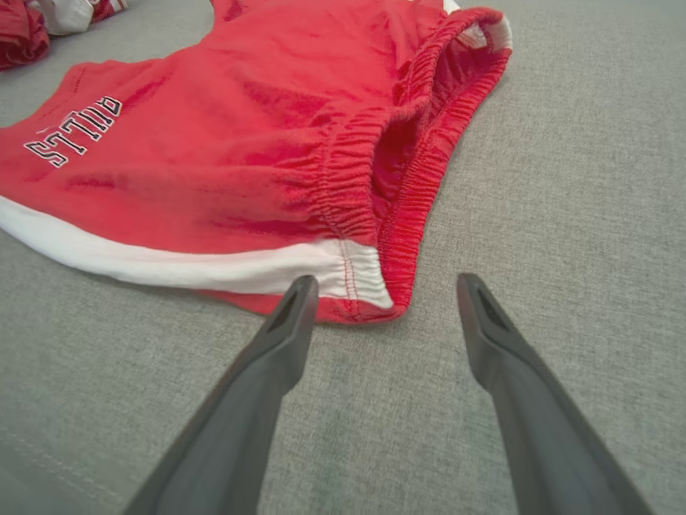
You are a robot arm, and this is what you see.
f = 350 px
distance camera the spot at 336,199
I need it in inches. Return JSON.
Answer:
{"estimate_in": 4.6}
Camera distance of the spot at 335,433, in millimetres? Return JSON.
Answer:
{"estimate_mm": 112}
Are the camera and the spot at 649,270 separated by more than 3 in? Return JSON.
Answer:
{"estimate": true}
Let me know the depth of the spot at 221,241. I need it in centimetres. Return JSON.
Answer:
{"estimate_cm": 14.4}
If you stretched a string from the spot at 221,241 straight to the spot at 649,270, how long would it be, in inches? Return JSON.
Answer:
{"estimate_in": 6.5}
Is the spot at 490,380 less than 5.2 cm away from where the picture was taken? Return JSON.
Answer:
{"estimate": false}
